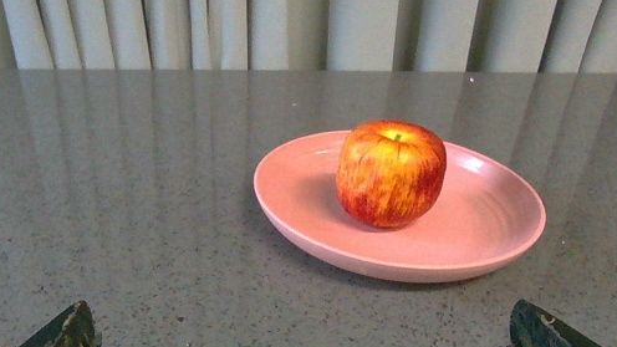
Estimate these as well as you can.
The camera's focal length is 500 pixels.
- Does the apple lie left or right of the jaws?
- right
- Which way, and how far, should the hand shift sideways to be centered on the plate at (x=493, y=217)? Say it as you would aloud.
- sixteen centimetres right
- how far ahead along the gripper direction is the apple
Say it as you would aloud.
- nineteen centimetres
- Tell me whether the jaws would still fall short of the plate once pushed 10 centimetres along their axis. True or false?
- true
